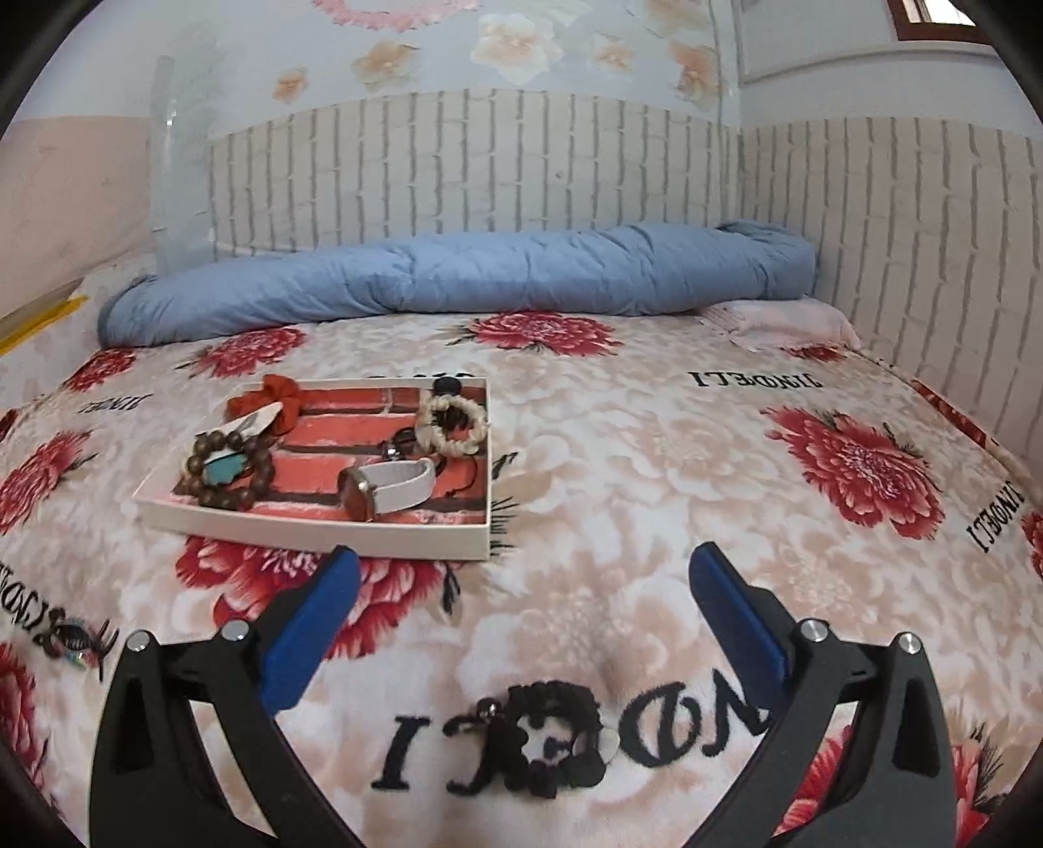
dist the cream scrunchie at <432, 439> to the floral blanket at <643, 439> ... 8.2in
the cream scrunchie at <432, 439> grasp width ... 2.5in
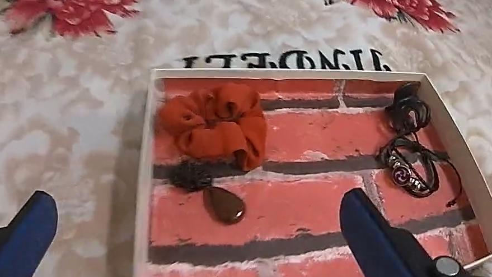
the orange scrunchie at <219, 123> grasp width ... 3.3in
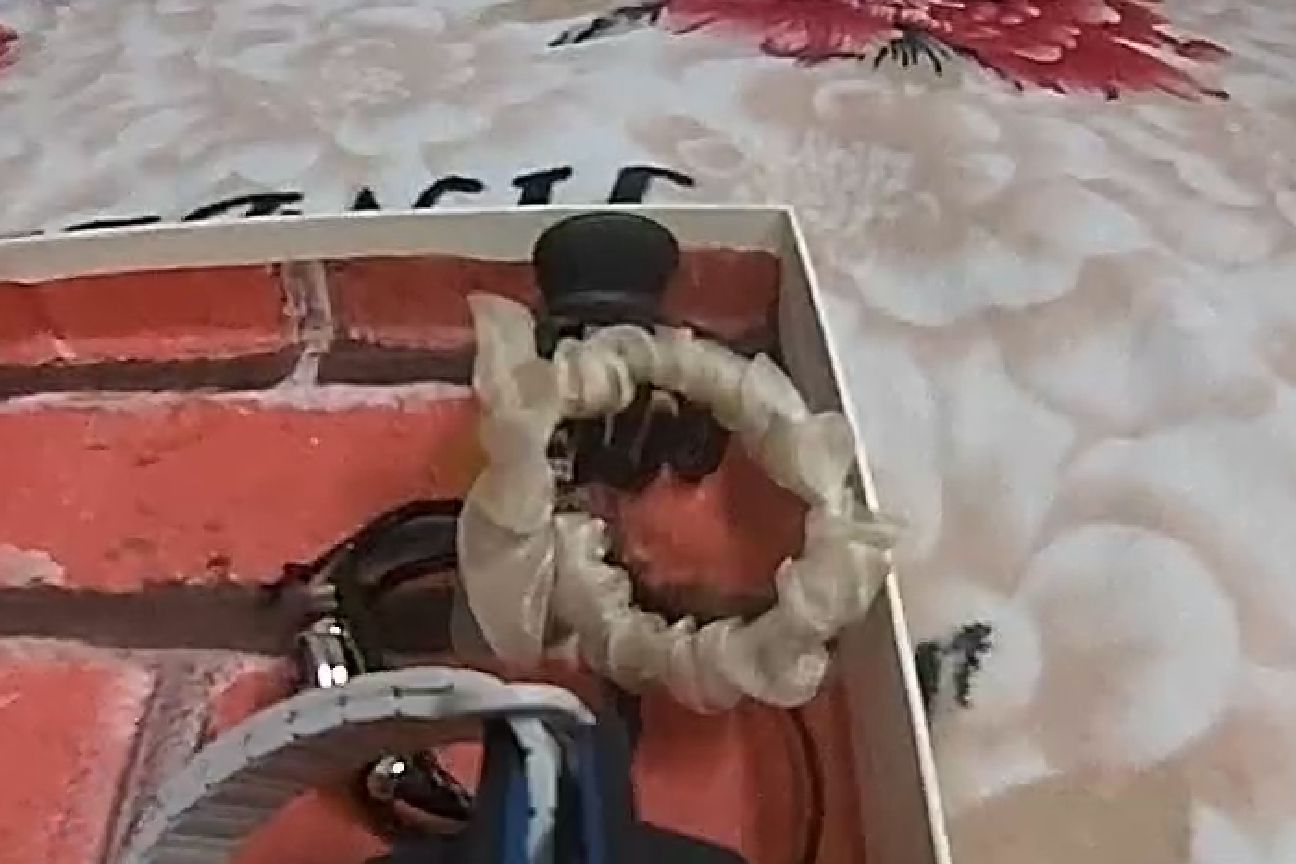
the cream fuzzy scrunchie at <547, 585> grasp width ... 2.5in
